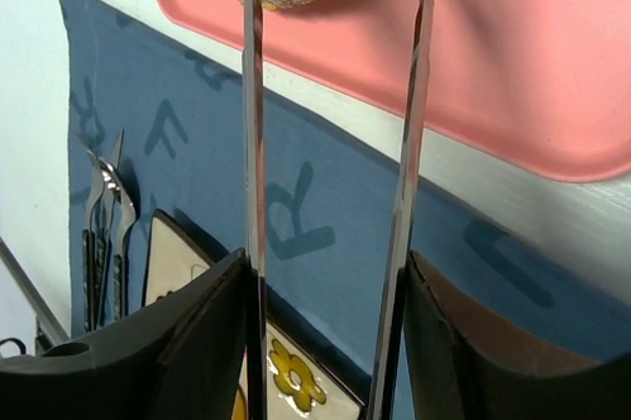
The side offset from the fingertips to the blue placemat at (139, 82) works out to 15.0 cm left.
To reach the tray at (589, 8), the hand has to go right.
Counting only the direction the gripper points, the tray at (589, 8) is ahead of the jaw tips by 7.2 cm.
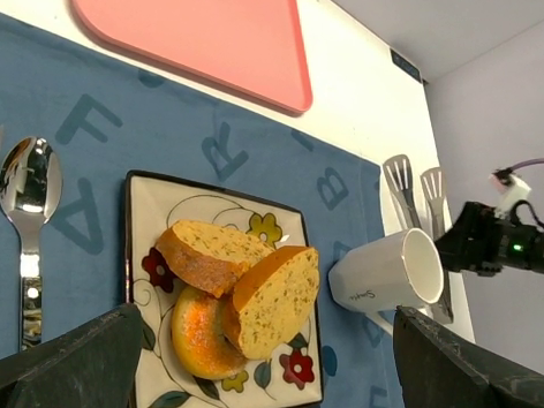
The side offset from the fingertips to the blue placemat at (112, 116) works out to 14.3 cm left.
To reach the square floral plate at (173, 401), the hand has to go left.
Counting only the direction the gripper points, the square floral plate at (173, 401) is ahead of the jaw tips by 6.0 cm.
